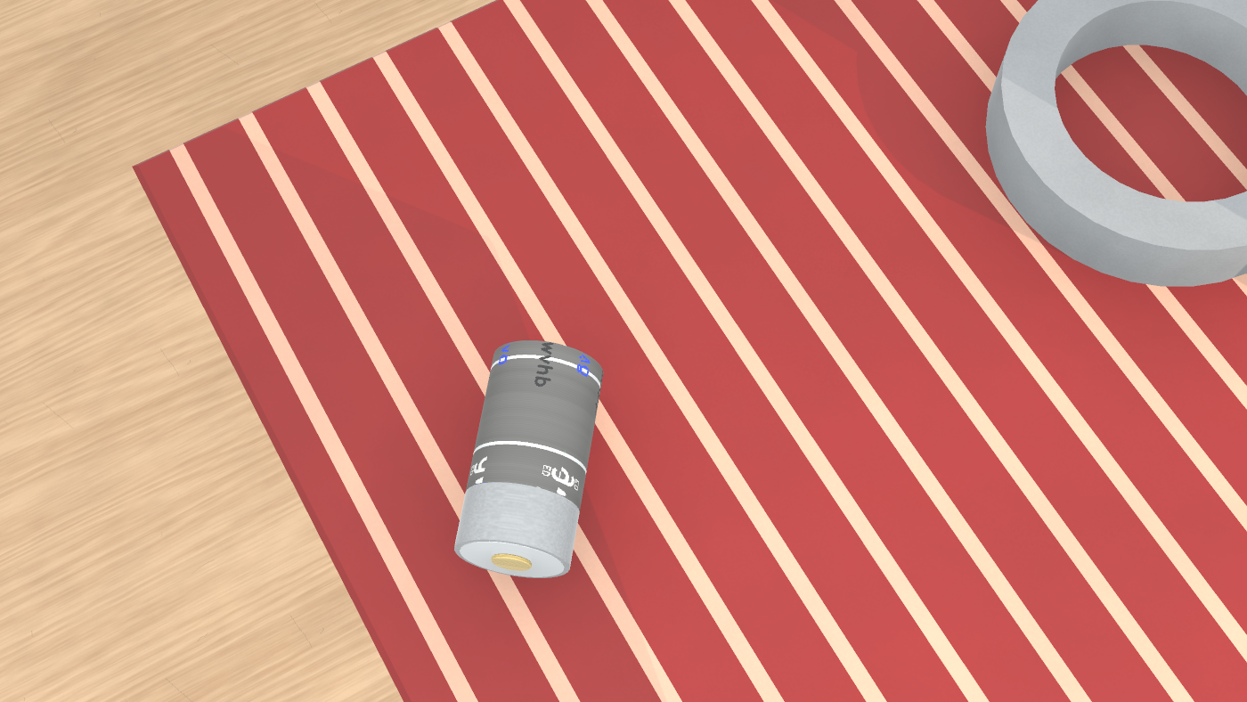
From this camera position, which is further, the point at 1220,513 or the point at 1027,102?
the point at 1027,102

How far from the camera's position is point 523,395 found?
1.431 feet

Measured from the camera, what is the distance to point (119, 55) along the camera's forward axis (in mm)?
1381

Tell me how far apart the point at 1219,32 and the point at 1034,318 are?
119mm

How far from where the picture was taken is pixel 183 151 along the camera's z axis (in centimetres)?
50.9

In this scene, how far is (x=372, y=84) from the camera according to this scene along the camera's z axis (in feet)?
1.707

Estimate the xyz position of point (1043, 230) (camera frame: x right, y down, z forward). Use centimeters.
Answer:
(13.4, -3.8, 49.1)

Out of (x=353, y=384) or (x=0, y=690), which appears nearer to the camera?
(x=353, y=384)

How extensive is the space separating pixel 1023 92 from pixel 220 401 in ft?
2.897

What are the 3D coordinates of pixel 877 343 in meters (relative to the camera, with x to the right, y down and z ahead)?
(0.079, -0.002, 0.478)

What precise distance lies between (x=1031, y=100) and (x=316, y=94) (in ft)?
0.769

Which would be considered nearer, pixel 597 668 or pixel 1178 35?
pixel 597 668

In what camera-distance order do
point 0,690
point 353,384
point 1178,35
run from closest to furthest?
point 353,384 < point 1178,35 < point 0,690

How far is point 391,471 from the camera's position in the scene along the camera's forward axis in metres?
0.461

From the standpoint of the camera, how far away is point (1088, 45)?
51.7cm

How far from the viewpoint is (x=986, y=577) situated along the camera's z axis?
1.464ft

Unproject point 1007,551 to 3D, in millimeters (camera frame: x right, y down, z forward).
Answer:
(112, 59, 449)

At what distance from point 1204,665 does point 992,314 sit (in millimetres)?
121

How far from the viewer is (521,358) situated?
442 millimetres

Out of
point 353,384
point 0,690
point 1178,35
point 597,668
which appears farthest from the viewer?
point 0,690

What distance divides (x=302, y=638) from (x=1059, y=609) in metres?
0.814

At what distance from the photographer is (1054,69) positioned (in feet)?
1.614

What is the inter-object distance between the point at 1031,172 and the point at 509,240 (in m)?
0.165
